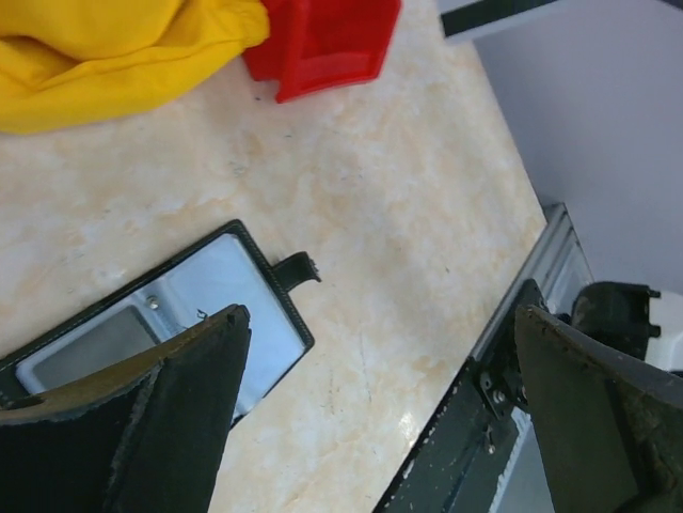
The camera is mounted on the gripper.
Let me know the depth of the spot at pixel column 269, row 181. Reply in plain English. The range from the camera to the spot at pixel column 269, row 181 is 0.340 m.
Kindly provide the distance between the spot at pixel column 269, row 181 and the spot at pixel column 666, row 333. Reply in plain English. The distance from the spot at pixel column 269, row 181 to the spot at pixel column 666, row 333 is 0.370 m.
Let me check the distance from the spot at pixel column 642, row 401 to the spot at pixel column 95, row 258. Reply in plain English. As the crow flies, the spot at pixel column 642, row 401 to the spot at pixel column 95, row 258 is 0.255 m.
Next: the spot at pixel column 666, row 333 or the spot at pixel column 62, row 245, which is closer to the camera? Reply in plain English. Depth-wise, of the spot at pixel column 666, row 333 and the spot at pixel column 62, row 245, the nearer is the spot at pixel column 62, row 245.
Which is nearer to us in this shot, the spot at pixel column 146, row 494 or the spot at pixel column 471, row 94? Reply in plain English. Between the spot at pixel column 471, row 94 and the spot at pixel column 146, row 494, the nearer to the camera turns out to be the spot at pixel column 146, row 494.
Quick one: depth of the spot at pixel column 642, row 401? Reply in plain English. Measured from the camera, the spot at pixel column 642, row 401 is 0.072 m away.
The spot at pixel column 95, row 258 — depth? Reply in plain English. The spot at pixel column 95, row 258 lies at roughly 0.252 m from the camera.
